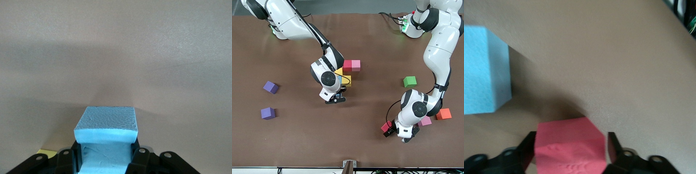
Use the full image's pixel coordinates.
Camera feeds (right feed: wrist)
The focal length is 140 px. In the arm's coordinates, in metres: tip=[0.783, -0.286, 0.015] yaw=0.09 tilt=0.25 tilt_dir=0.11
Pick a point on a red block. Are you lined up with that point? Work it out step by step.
Red block: at (569, 136)
Where the gripper would land: (572, 141)
Offset right in the picture ≈ -0.008 m
Offset up in the picture ≈ 0.022 m
Picture right, in the arm's axes = (cos(yaw), sin(yaw)) = (cos(0.09), sin(0.09)) = (0.996, 0.090)
Picture up, in the arm's axes = (-sin(yaw), cos(yaw)) = (-0.090, 0.996)
Move = offset right · picture right + offset up · picture up = -0.008 · (0.996, 0.090) + 0.022 · (-0.090, 0.996) = (-0.010, 0.021) m
New position = tip + move = (0.783, -0.286) + (-0.010, 0.021) = (0.773, -0.265) m
Length of the move = √((-0.010)² + 0.021²) = 0.023 m
Lined up (within 0.02 m)? 0.023 ≥ 0.02, so no
